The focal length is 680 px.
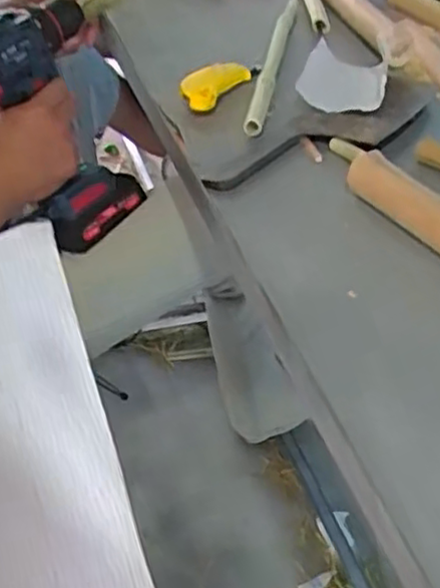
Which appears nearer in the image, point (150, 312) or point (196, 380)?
point (150, 312)

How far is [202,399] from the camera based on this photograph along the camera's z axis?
138.5 centimetres

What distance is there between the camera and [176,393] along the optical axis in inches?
55.26

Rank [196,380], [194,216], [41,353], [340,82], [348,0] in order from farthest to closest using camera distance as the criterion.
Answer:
[196,380] > [348,0] > [194,216] > [340,82] > [41,353]

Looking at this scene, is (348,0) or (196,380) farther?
(196,380)

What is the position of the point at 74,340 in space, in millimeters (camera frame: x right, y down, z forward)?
(-56, 19, 273)

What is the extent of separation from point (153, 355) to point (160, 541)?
0.46 metres

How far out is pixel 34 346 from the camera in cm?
27.3

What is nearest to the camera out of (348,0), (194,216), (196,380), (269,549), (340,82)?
(340,82)

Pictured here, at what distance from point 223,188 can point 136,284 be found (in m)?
0.27

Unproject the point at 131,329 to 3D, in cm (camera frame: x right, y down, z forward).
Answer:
(-10.5, 4.6, 83.7)

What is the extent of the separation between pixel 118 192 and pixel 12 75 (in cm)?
14.7

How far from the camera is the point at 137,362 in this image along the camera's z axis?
152.7 cm

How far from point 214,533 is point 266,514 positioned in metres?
0.10

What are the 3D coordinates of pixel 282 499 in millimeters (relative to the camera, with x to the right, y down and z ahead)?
(118, 392, 1255)

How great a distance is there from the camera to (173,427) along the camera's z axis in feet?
4.40

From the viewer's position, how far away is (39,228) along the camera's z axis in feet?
1.00

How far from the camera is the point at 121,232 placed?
798 millimetres

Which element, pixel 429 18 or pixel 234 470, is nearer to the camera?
pixel 429 18

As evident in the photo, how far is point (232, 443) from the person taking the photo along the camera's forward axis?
1.32 meters

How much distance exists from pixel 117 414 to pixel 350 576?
1.789 ft

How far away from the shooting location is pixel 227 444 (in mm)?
1321

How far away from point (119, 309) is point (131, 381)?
0.66m
